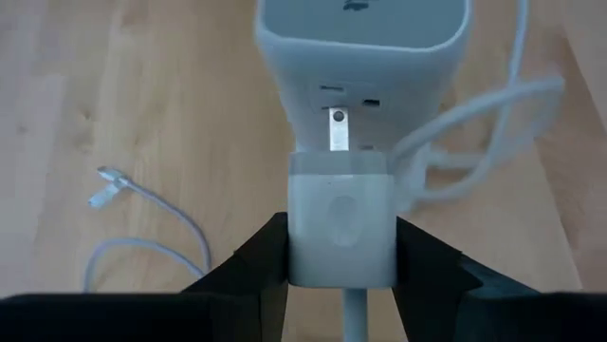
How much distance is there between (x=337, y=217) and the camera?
85 mm

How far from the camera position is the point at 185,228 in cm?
23.1

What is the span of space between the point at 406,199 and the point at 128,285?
0.688 ft

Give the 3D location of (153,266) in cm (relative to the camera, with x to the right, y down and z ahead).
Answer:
(-11.3, 6.8, 22.5)

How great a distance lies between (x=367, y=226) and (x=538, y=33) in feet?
0.832

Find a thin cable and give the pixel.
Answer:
(356,318)

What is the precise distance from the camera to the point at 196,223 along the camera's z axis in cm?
23.1

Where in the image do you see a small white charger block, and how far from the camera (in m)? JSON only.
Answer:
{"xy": [339, 223], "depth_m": 0.084}

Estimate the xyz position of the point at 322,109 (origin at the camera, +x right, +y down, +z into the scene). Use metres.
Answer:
(0.006, -0.021, 0.102)

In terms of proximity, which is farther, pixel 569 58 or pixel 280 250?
pixel 569 58

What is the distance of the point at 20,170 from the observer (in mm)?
273

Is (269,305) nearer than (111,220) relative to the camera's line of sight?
Yes

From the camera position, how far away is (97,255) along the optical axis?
0.236 m

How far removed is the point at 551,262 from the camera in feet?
0.614

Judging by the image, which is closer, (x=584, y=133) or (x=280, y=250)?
(x=280, y=250)

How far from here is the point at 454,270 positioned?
0.214 ft

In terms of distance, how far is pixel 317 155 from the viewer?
8.8 centimetres

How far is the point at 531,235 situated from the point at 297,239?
18.2cm

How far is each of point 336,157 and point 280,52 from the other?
0.035m
